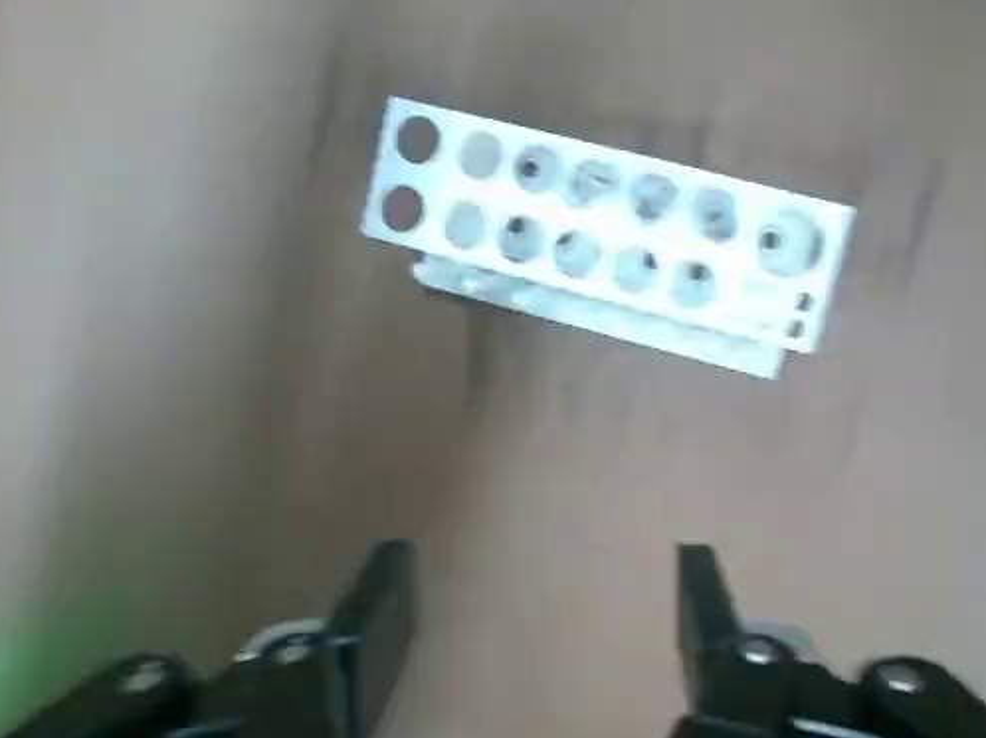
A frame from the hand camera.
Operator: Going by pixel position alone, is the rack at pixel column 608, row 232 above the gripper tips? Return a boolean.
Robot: True.
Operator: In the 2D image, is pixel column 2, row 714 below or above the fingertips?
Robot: Below.
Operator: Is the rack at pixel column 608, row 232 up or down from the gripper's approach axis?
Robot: Up.
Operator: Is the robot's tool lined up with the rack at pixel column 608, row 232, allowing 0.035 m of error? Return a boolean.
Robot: false
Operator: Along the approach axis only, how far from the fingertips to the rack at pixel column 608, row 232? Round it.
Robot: Approx. 0.21 m.
